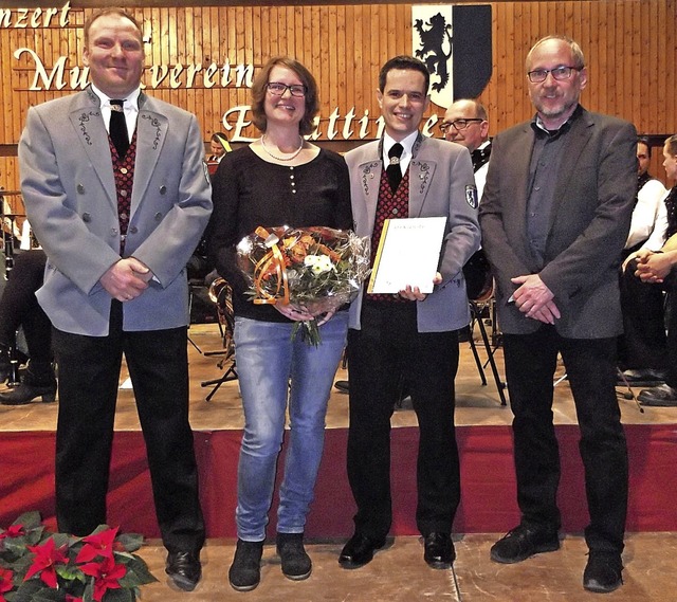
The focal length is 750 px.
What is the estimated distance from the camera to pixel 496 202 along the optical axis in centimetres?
265

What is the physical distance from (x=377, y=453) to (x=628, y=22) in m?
9.79

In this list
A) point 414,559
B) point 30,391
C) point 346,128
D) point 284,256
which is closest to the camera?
point 284,256

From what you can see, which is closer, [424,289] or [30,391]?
[424,289]

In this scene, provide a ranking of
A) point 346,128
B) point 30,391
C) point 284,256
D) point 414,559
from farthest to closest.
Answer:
1. point 346,128
2. point 30,391
3. point 414,559
4. point 284,256

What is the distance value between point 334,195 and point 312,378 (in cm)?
61

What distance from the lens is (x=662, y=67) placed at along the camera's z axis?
1058cm

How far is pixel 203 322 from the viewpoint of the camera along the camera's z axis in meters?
8.44

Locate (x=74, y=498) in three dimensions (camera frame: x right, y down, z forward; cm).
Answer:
(-86, 64, 244)

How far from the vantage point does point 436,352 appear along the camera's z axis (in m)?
2.56

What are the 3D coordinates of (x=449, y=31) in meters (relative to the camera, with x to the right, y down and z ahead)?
(1.52, -3.71, 10.32)

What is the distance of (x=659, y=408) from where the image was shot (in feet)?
11.4

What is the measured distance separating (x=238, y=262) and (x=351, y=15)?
8.95 m

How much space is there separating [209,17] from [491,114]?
414 cm

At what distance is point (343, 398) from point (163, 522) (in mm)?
1524

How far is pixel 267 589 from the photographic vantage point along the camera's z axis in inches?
98.0

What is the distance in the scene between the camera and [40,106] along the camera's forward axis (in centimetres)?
236

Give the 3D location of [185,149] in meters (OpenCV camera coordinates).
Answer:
(-0.50, -0.49, 2.45)

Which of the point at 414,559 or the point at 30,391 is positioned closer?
the point at 414,559

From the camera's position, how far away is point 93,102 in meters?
2.38

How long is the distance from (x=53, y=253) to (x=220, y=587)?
1.23 metres

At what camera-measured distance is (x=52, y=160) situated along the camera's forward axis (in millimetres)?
2312
